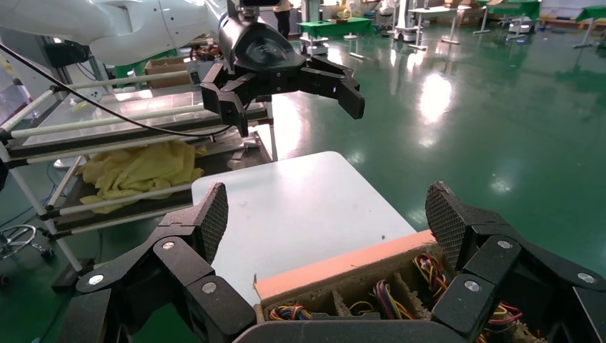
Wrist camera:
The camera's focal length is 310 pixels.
| pixel (530, 201)/the yellow cloth near (136, 168) closer to camera | yellow cloth near (136, 168) |
| the yellow cloth near (136, 168) / pixel (309, 174) distance (feet) | 2.7 |
| pixel (584, 198) z-depth (feet) | 6.2 |
| pixel (309, 174)-to-pixel (539, 72) depth gap (feet) | 9.0 |
| true distance pixel (530, 201) to pixel (532, 113) (feet) | 4.7 |
| estimated depth of pixel (222, 143) (feet) | 6.2 |
| depth to pixel (532, 113) (feet) | 9.4 |
